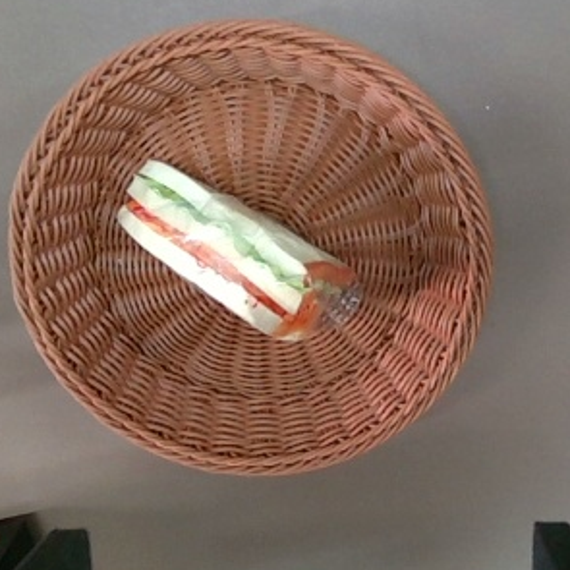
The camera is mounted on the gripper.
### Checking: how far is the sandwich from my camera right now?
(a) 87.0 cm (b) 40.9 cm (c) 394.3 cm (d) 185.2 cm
b

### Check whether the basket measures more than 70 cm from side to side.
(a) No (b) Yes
a

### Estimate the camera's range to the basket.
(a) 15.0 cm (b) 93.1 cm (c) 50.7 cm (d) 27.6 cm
c

